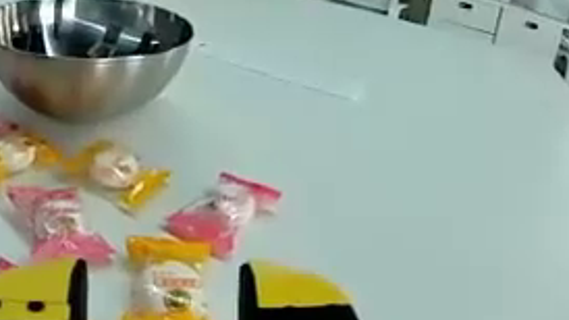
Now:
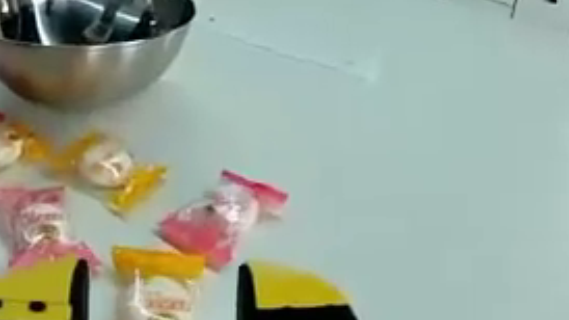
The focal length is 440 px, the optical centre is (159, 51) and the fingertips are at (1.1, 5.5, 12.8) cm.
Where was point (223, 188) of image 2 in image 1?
[223, 187]
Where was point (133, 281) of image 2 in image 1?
[146, 267]
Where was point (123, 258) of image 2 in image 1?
[137, 246]
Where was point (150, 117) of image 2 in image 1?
[151, 129]
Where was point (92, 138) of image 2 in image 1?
[99, 146]
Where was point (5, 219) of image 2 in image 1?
[25, 213]
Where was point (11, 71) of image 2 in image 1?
[24, 82]
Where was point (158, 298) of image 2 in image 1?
[171, 277]
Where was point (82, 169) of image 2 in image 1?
[92, 171]
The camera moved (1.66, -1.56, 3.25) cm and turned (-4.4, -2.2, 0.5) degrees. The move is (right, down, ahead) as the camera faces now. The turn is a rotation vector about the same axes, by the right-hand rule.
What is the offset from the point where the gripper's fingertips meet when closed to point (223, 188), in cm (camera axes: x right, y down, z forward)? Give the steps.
Match in image 1: (223, 187)
Lens distortion: small
Without the rotation = (223, 187) rotated by (4.4, 2.2, -0.5) degrees = (240, 151)
Parallax in y = 151 - 188 = -37 px
Pixels from centre = 151 - 51 = 100 px
Depth = (focal length × move down - pixels from centre × move ahead) / parallax = (440 × (-1.56) - 100 × 3.25) / (-37) = (-686.4 - 325) / (-37) = -1011.4 / (-37) = 27.3 cm
Right of the camera ≈ 4.1 cm
Down from the camera ≈ 8.9 cm
Offset = (right, down, depth) - fingertips = (4.1, 8.9, 27.3) - (1.1, 5.5, 12.8) = (3.0, 3.4, 14.5) cm
Between the fingers? no
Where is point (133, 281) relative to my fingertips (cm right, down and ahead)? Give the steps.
Match in image 1: (146, 267)
Lens distortion: too large to triangulate
Depth ≈ 20.6 cm
Right of the camera ≈ -1.4 cm
Down from the camera ≈ 11.9 cm
Offset = (right, down, depth) - fingertips = (-1.4, 11.9, 20.6) - (1.1, 5.5, 12.8) = (-2.5, 6.4, 7.8) cm
Between the fingers? no
